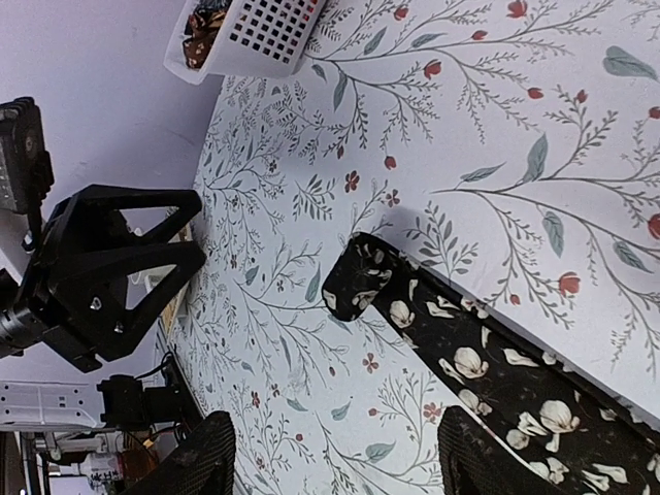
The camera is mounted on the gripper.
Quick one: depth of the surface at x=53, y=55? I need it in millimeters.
Roughly 399 millimeters.
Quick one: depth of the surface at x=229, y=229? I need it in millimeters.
Roughly 435 millimeters.
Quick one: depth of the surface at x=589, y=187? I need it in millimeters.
Roughly 138 millimeters.
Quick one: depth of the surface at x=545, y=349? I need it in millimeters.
Roughly 148 millimeters.
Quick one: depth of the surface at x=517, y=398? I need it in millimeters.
Roughly 145 millimeters.
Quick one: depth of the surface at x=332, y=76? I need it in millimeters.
Roughly 303 millimeters.
